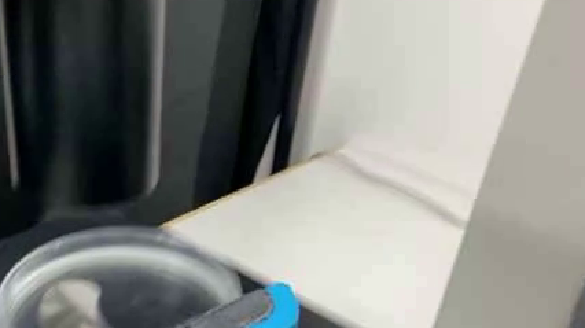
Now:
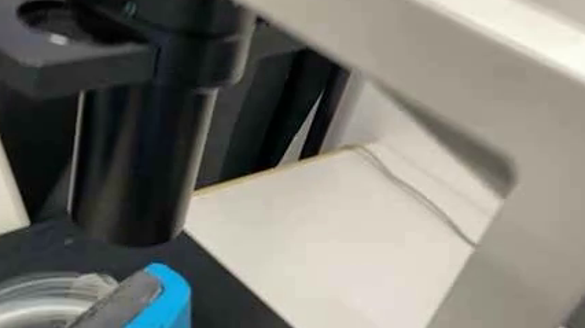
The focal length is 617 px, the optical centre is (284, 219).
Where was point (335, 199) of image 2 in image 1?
[317, 205]
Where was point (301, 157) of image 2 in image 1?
[273, 171]
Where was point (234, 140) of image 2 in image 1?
[201, 172]
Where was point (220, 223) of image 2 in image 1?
[203, 247]
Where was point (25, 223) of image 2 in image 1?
out of view
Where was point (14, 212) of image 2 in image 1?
out of view
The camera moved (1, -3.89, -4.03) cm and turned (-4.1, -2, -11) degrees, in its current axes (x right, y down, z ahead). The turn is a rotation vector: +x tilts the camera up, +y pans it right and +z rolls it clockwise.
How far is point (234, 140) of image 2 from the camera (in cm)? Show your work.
Same point in image 1: (201, 172)
Lens distortion: small
Without the rotation = (201, 172) rotated by (4.1, 2, 11) degrees = (237, 115)
Disparity in y = 115 - 140 = -25 px
Pixels from centre = 115 - 219 = -104 px
Depth = (focal length * move down - pixels from centre * move ahead) / disparity = (617 * (-3.89) - (-104) * (-4.03)) / (-25) = (-2400.13 - 419.12) / (-25) = -2819.25 / (-25) = 112.8 cm
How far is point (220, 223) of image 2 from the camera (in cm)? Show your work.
Same point in image 1: (203, 247)
Lens distortion: small
Without the rotation = (203, 247) rotated by (4.1, 2, 11) degrees = (225, 189)
Disparity in y = 189 - 223 = -34 px
Pixels from centre = 189 - 219 = -30 px
Depth = (focal length * move down - pixels from centre * move ahead) / disparity = (617 * (-3.89) - (-30) * (-4.03)) / (-34) = (-2400.13 - 120.9) / (-34) = -2521.03 / (-34) = 74.1 cm
